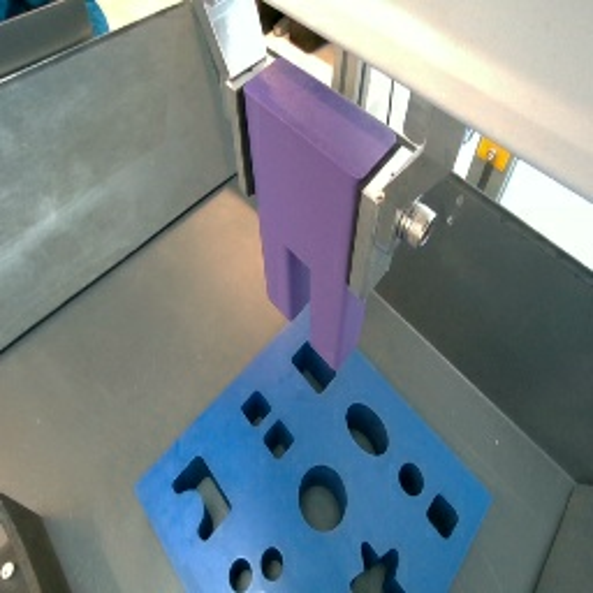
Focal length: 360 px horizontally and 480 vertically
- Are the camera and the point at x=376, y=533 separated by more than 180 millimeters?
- yep
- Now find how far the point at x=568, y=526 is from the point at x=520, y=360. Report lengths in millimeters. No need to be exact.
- roughly 121 millimeters
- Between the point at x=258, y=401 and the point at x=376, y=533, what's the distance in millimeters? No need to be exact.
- roughly 144 millimeters
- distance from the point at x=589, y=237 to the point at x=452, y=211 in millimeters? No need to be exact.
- roughly 332 millimeters
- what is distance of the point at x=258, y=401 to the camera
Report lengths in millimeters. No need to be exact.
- roughly 373 millimeters
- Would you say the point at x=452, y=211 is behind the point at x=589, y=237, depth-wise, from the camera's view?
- nope
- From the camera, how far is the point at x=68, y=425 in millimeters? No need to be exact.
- roughly 392 millimeters
